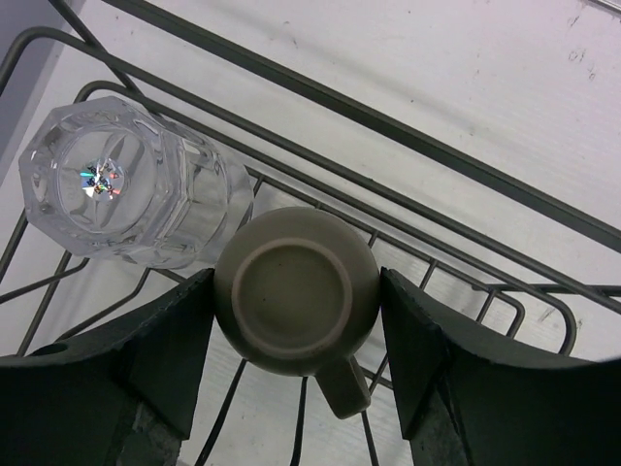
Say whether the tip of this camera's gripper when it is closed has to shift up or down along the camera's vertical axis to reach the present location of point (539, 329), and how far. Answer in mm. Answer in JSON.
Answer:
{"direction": "down", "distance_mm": 24}

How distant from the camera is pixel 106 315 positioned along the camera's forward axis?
0.21 meters

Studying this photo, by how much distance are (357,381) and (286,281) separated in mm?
42

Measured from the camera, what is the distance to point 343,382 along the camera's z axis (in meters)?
0.13

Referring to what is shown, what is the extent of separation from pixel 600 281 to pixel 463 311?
0.07 metres

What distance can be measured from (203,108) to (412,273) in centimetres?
12.9

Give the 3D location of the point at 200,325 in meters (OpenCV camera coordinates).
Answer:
(-0.042, 0.032, 0.137)

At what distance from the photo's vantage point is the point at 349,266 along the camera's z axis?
12.4 cm

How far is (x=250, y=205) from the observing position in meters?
0.18

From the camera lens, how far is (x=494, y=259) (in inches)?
7.69

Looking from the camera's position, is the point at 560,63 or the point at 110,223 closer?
the point at 110,223

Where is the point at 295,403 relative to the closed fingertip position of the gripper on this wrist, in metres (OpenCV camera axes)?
(-0.003, 0.065, 0.053)

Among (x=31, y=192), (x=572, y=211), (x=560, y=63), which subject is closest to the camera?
(x=572, y=211)

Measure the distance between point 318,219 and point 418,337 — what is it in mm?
50

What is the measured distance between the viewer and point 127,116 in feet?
0.36

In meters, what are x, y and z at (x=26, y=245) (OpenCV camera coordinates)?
(-0.163, 0.005, 0.210)

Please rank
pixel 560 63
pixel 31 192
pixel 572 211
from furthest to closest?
pixel 560 63, pixel 31 192, pixel 572 211

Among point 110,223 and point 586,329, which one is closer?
point 110,223

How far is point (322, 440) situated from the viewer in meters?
0.20

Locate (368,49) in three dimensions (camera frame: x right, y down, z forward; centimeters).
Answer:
(2.7, -9.8, 19.8)

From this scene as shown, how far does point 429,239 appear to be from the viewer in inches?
7.39

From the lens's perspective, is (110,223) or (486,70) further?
(486,70)

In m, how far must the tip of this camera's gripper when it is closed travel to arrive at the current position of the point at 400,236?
0.07

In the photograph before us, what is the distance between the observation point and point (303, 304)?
0.398 feet

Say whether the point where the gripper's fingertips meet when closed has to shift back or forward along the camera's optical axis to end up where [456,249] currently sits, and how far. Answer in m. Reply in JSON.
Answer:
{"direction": "forward", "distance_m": 0.028}

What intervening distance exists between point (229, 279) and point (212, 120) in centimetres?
11.1
